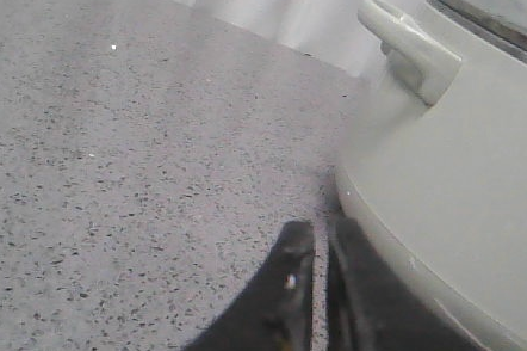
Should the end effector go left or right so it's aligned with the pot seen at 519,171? Right
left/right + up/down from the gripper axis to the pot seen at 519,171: 85 millimeters to the right; 33 millimeters down
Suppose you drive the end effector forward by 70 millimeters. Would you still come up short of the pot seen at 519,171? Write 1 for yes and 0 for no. 1
